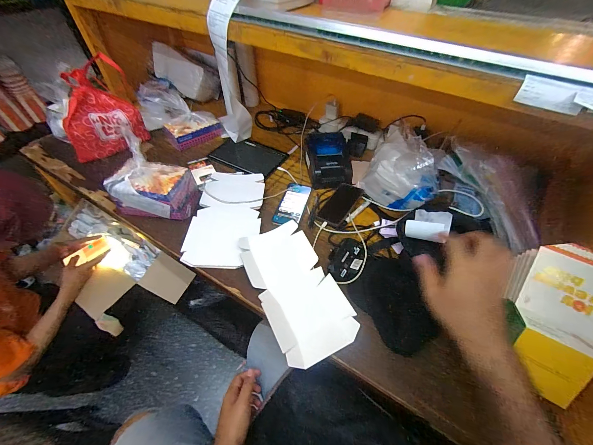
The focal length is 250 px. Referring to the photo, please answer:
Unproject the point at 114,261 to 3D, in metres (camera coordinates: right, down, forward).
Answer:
(-0.689, 0.145, 0.949)

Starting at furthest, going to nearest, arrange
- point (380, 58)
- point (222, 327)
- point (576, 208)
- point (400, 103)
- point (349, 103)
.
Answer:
1. point (222, 327)
2. point (349, 103)
3. point (400, 103)
4. point (576, 208)
5. point (380, 58)

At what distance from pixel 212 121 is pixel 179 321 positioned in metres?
0.960

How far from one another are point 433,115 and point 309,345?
0.765 m

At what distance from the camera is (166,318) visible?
4.102ft

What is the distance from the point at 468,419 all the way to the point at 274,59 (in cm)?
116.1

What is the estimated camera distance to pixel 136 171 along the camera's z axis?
64.5 cm

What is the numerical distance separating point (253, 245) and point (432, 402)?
0.474 metres

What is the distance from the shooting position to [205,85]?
3.512 feet

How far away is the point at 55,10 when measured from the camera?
1.246 m

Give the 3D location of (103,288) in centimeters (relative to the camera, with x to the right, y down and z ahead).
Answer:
(-68.7, 23.4, 89.6)

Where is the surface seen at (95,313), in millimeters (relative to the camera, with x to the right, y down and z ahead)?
(-677, 306, 847)

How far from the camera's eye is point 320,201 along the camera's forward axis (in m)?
0.767

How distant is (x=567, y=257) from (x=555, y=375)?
0.594 ft

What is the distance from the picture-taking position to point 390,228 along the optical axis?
0.671 m

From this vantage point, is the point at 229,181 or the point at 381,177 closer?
the point at 381,177

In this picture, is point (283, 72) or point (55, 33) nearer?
point (283, 72)

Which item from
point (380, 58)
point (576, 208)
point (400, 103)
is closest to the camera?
point (380, 58)

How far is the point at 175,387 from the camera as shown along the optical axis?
111.6 centimetres

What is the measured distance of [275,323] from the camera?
509 mm

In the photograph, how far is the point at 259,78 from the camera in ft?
3.465

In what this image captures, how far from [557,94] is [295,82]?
819mm

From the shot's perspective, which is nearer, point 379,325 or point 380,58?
point 380,58
